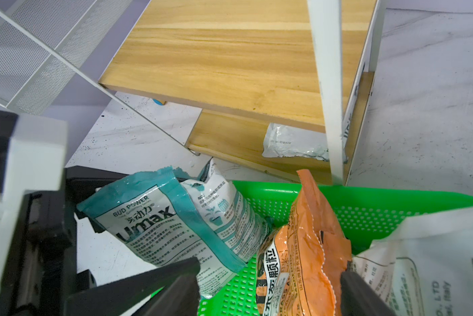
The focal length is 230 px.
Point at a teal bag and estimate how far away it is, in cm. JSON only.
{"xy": [174, 225], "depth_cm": 21.9}
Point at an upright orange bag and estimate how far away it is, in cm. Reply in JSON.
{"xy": [303, 273], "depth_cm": 18.0}
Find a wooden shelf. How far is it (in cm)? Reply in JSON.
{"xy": [226, 46], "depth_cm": 22.3}
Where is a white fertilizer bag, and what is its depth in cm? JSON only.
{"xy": [293, 142], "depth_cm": 32.4}
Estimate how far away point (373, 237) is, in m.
0.29
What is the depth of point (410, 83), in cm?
37.6
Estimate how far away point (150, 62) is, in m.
0.25
